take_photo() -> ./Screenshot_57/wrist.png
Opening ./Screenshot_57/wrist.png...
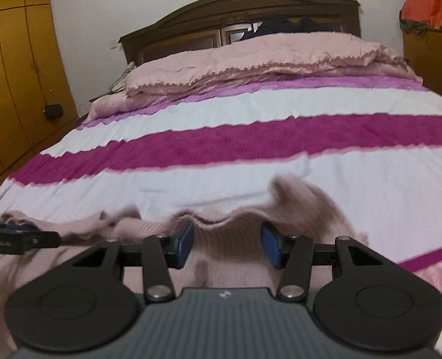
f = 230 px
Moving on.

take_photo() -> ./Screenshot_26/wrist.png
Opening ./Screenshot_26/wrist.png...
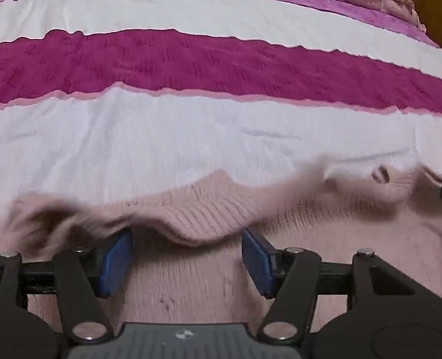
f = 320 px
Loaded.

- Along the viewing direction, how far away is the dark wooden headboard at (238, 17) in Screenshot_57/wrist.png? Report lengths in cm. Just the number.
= 149.1
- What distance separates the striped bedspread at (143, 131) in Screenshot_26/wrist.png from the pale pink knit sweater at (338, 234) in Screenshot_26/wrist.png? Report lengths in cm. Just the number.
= 17.9
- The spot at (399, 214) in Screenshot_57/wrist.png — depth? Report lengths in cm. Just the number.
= 18.4
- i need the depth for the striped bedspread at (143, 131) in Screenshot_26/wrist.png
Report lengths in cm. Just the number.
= 27.2
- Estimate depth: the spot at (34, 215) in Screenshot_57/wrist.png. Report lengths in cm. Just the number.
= 32.3
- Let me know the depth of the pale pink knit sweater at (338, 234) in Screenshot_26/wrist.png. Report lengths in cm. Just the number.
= 19.4
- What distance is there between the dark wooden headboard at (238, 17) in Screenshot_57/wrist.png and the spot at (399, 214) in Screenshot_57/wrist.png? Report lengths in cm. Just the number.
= 187.7
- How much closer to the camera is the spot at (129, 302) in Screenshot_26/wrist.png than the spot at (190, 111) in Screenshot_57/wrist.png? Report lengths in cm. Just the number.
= 51.3
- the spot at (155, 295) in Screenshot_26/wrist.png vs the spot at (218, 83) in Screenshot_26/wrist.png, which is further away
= spot at (218, 83) in Screenshot_26/wrist.png
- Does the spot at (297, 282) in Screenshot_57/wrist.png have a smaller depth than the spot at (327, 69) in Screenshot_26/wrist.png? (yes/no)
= Yes.
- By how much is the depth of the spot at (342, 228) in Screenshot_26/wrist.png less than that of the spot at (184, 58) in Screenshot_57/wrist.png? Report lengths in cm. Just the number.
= 100.5
